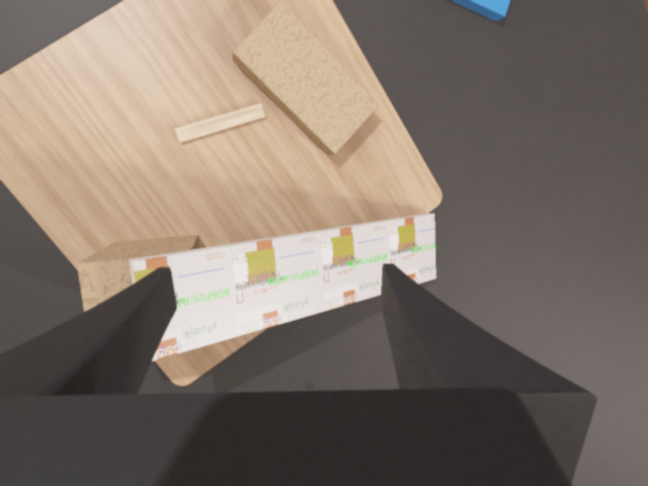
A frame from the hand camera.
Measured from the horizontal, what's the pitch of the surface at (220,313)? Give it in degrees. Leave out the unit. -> 24
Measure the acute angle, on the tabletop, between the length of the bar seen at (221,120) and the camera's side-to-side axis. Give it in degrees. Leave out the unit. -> 18
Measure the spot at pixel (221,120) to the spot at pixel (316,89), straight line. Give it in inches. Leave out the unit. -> 2.9
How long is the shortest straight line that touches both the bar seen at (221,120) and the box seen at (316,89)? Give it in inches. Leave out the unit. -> 0.3
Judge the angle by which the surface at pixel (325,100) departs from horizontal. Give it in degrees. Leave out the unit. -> 0
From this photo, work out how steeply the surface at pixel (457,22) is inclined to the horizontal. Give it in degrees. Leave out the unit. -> 0
